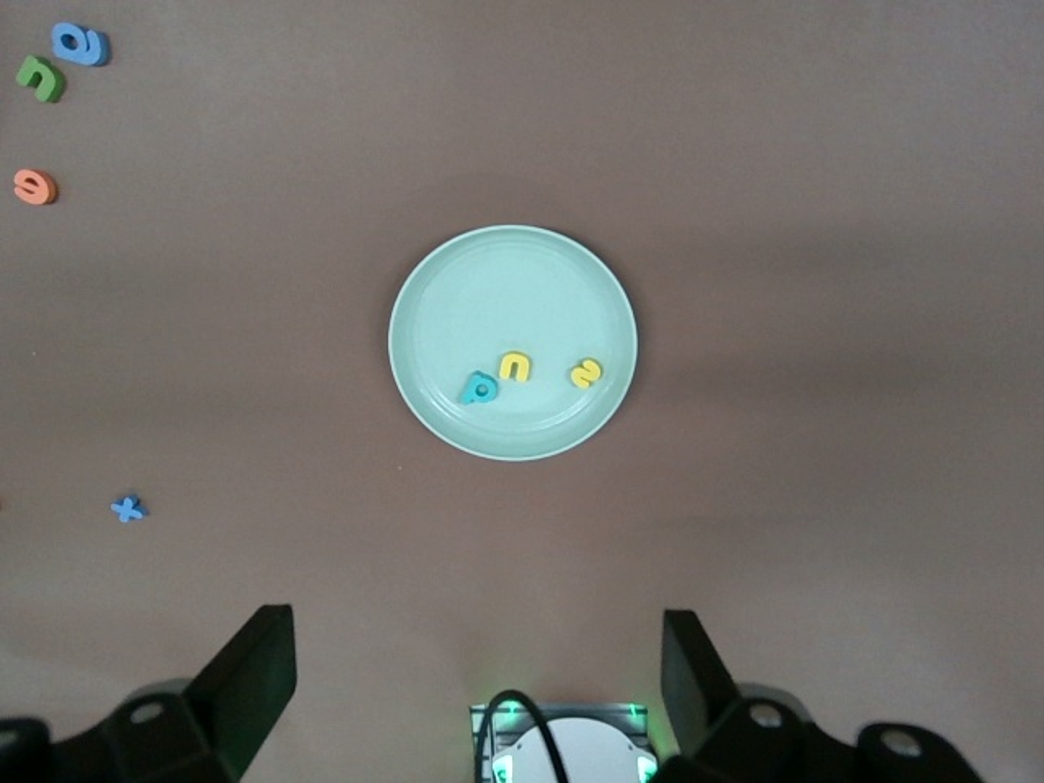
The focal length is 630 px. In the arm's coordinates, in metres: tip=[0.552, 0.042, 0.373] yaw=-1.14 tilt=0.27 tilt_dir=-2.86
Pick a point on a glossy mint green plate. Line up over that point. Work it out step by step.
Glossy mint green plate: pixel (501, 289)
Going straight down, the gripper lands at: (525, 296)
Offset right in the image ≈ -0.019 m
Offset up in the image ≈ 0.006 m
Image right, in the arm's axes = (cos(yaw), sin(yaw)) = (cos(-1.14), sin(-1.14)) = (0.418, -0.909)
Image up, in the arm's axes = (-sin(yaw), cos(yaw)) = (0.909, 0.418)
Move = offset right × image right + offset up × image up = -0.019 × (0.418, -0.909) + 0.006 × (0.909, 0.418) = (-0.002, 0.020) m
Target = tip + move = (0.552, 0.042) + (-0.002, 0.020) = (0.550, 0.062) m
Distance to move = √((-0.002)² + 0.020²) = 0.02010 m
Lined up before moving (within 0.02 m)? 0.02010 ≥ 0.02, so no
